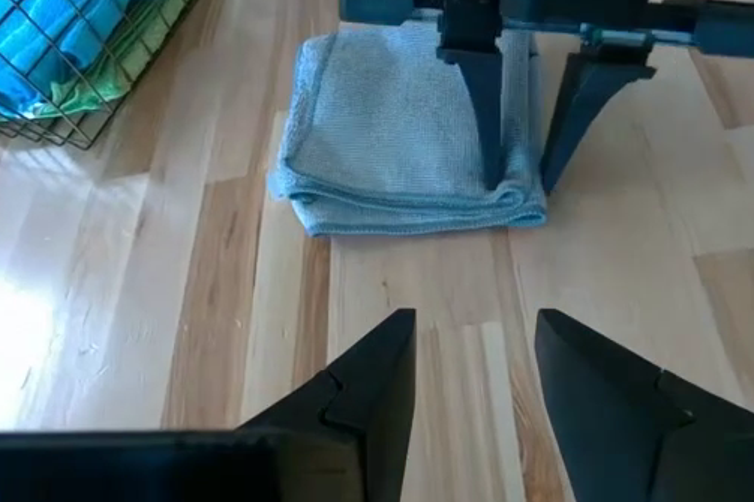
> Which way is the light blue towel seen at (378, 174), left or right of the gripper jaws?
Left
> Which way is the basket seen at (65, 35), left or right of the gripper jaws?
Left
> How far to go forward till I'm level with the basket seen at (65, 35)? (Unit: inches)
~9.4 in
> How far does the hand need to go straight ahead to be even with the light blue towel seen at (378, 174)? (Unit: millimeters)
~176 mm
